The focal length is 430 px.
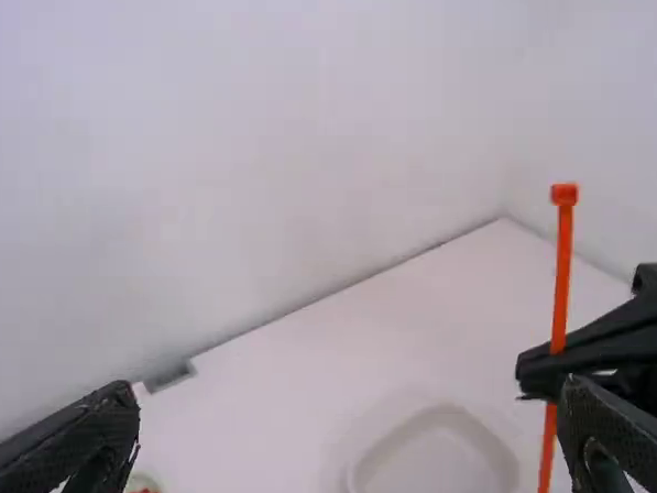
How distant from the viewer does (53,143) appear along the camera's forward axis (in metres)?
0.414

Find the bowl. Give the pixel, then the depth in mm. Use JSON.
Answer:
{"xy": [430, 460], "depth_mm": 511}

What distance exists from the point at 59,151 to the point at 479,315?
0.641 meters

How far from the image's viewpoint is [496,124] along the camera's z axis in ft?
2.747

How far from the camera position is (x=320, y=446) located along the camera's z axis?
1.722 feet

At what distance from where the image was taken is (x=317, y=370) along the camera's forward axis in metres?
0.620

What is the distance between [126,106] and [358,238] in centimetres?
42.5

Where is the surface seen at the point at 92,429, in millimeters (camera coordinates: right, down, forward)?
(-43, 34, 80)

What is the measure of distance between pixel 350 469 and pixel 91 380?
1.159 ft

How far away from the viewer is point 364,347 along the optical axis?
0.659 m

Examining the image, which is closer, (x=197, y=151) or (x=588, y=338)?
(x=588, y=338)

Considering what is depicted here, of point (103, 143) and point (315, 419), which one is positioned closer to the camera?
point (103, 143)

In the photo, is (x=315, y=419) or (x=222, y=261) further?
(x=222, y=261)

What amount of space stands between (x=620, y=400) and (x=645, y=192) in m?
0.872

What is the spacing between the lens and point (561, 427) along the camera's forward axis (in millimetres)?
92

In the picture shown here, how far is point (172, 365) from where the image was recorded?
61.9cm

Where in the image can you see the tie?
[558,296]

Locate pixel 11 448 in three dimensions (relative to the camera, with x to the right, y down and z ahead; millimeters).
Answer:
(-48, 30, 66)

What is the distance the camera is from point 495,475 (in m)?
0.493
